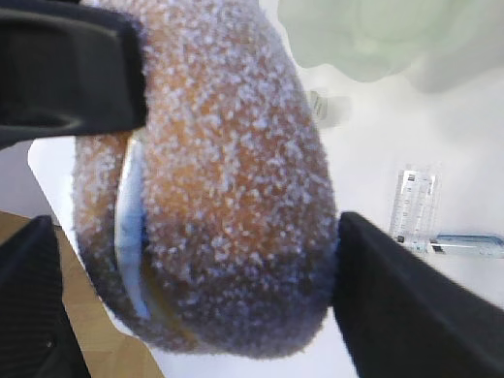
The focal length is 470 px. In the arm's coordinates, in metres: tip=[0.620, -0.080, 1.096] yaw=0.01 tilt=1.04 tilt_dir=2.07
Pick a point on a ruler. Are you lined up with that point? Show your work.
Ruler: at (412, 225)
Spot straight below the gripper: (457, 305)
Gap right in the picture ≈ -0.020 m
Gap up in the picture ≈ 0.062 m
Picture right, in the arm's axes = (cos(yaw), sin(yaw)) = (cos(0.01), sin(0.01)) = (1.000, 0.010)
Picture up, in the arm's axes = (-sin(yaw), cos(yaw)) = (-0.010, 1.000)
Move = gap right · picture right + gap up · picture up = -0.020 · (1.000, 0.010) + 0.062 · (-0.010, 1.000) = (-0.021, 0.062) m
Target = tip + move = (0.620, -0.080) + (-0.021, 0.062) = (0.599, -0.018) m
Distance to move = √((-0.021)² + 0.062²) = 0.065 m
Lined up (within 0.02 m)? 0.065 ≥ 0.02, so no
